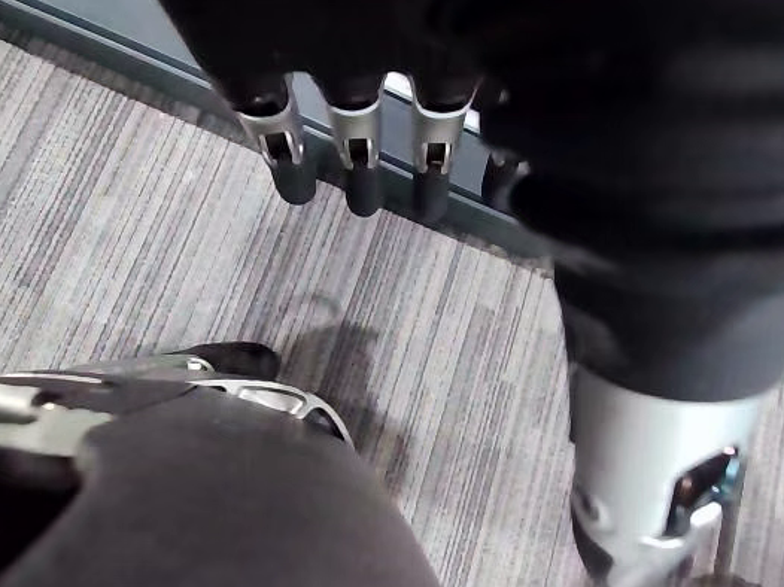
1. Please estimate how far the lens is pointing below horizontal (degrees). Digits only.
75
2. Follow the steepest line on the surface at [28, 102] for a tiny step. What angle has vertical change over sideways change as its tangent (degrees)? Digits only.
0
